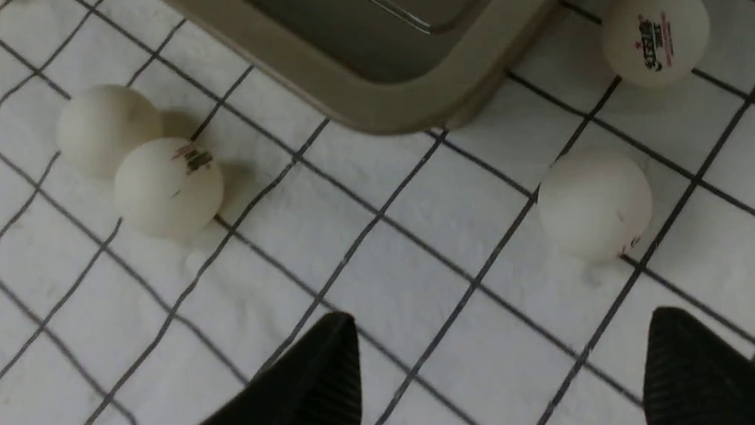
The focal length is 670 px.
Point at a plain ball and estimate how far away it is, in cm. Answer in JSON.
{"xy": [596, 203], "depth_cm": 24.1}
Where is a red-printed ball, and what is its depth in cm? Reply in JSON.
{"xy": [656, 32], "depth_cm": 25.2}
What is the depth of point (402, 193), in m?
0.287
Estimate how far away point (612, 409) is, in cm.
24.7
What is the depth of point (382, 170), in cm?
29.3
